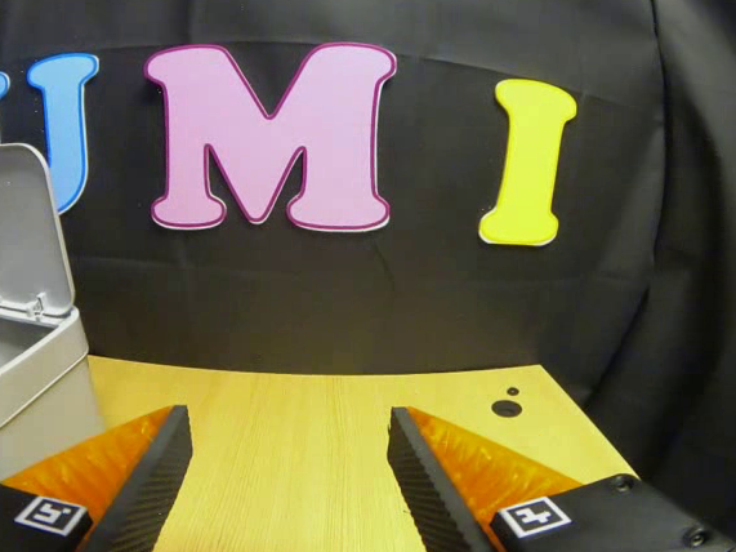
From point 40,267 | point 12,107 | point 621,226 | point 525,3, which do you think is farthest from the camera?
point 621,226

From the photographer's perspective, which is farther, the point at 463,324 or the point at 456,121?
the point at 463,324

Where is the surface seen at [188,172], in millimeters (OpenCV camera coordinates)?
(-268, -180, 562)

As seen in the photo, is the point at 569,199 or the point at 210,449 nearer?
the point at 210,449

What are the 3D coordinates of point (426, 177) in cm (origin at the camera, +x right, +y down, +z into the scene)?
(9.8, -17.7, 64.3)

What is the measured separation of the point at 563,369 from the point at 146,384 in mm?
937

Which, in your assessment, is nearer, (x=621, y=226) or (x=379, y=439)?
(x=379, y=439)

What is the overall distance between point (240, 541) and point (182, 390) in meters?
0.371

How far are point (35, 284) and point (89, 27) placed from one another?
504mm

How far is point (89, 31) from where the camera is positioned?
0.434m

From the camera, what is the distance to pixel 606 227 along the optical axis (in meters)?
0.759

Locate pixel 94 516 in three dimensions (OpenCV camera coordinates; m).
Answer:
(-0.058, 0.066, 0.063)

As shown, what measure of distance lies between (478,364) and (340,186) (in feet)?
1.712

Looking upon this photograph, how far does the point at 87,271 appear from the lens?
0.603 meters

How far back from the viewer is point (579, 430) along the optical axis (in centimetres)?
68.0

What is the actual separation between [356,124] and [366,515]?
2.085 ft

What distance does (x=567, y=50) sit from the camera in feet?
1.960

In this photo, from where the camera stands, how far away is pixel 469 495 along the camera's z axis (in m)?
0.091

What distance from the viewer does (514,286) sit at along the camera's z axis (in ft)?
2.526

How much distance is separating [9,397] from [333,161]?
0.545 meters

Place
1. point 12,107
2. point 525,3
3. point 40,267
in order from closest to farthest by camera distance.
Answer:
point 40,267 < point 12,107 < point 525,3

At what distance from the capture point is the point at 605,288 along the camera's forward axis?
2.707 ft

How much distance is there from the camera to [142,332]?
0.682m
